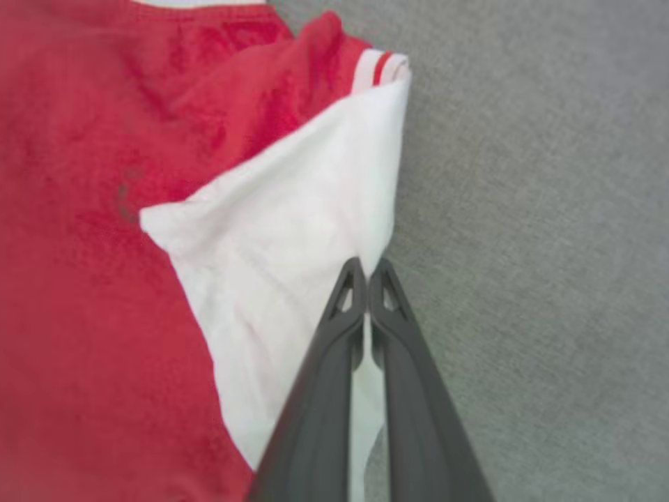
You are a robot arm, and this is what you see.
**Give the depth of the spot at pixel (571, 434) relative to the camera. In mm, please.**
137 mm

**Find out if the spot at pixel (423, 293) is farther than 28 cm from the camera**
No

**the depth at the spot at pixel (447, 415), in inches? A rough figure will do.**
2 in

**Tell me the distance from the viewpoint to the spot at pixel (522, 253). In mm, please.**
134 mm

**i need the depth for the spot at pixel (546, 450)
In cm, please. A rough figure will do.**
14 cm

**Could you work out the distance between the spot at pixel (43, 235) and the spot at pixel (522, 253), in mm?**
184 mm

